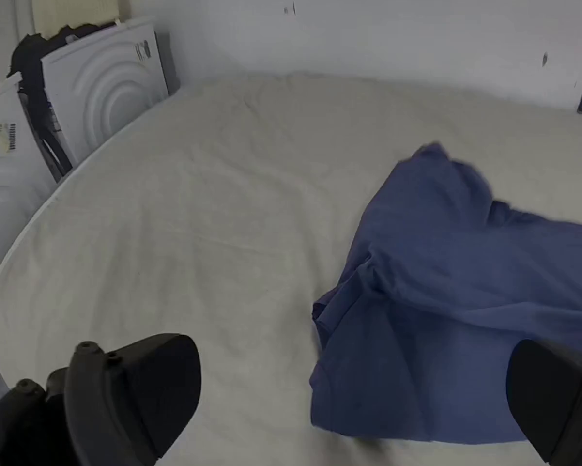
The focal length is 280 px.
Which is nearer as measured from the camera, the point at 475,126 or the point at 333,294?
the point at 333,294

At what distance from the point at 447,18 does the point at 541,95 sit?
18.79 inches

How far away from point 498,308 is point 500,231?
0.410ft

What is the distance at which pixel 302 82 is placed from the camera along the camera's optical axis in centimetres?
80.7

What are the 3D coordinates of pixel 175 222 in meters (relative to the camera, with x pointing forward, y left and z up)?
(0.413, 0.181, 0.013)

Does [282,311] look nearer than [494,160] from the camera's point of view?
Yes

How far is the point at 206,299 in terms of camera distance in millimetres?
316

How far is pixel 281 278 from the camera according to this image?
319 millimetres

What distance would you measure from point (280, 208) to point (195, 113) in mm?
508

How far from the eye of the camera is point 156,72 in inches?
39.25

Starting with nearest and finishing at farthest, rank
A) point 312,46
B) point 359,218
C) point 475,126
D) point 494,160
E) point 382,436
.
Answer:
point 382,436
point 359,218
point 494,160
point 475,126
point 312,46

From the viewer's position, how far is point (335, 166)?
453 mm

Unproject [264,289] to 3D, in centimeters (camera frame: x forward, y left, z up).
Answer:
(31.3, 3.2, -6.4)

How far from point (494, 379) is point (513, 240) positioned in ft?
0.651

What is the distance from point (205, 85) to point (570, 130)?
1256 millimetres

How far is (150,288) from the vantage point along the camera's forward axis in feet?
1.103

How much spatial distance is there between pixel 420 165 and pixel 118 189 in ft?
1.874

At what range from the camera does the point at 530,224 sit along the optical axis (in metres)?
0.297

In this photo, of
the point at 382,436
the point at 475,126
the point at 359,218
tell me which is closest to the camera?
the point at 382,436

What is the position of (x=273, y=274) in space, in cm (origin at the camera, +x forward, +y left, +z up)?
(32.4, 2.1, -4.9)

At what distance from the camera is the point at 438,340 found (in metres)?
0.232

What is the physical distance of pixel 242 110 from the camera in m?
0.679

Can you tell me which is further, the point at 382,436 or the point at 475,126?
the point at 475,126
